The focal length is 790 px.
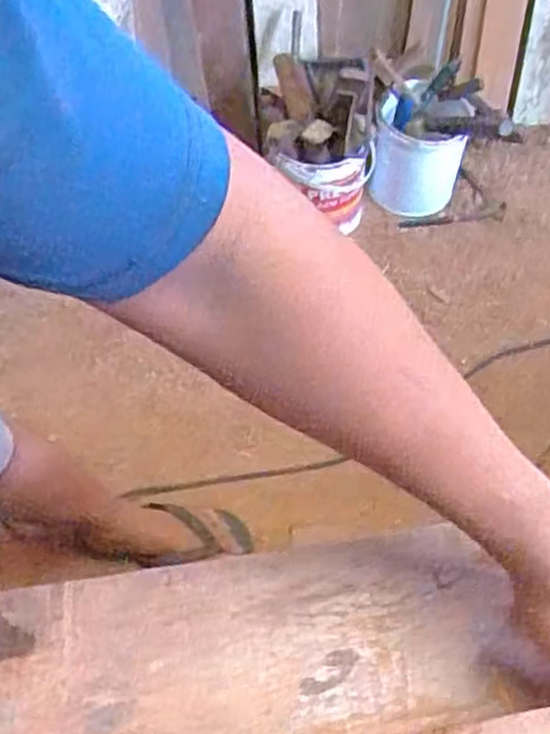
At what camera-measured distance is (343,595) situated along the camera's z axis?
50.7 cm

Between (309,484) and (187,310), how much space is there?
988 mm

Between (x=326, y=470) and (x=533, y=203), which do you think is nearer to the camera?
(x=326, y=470)

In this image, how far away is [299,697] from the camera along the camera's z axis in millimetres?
481

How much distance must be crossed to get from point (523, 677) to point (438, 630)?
0.057 metres

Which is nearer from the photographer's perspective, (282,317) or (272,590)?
(282,317)

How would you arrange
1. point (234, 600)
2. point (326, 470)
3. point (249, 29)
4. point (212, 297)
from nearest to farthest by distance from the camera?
1. point (212, 297)
2. point (234, 600)
3. point (326, 470)
4. point (249, 29)

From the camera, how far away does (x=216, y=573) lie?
0.510 meters

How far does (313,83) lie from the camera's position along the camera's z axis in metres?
1.394

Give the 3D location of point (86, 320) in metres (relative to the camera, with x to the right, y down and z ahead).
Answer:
(-0.314, -0.078, 1.338)

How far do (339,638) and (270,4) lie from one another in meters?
1.251

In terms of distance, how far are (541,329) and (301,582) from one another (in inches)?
42.24

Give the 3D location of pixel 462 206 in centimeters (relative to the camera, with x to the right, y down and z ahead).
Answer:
(37.5, -32.2, 156.9)

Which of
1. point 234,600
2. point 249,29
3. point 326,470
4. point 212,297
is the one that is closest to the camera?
point 212,297

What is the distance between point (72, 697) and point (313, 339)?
0.290 metres

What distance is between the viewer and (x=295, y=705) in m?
0.479

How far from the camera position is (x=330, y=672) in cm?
48.8

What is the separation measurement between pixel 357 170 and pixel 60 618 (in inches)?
42.36

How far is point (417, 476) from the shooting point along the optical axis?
1.214 feet

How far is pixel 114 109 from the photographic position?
0.813 feet

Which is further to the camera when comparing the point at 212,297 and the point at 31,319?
the point at 31,319

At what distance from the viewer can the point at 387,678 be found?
0.489m

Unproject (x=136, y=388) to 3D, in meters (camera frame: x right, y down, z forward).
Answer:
(-0.232, 0.036, 1.344)
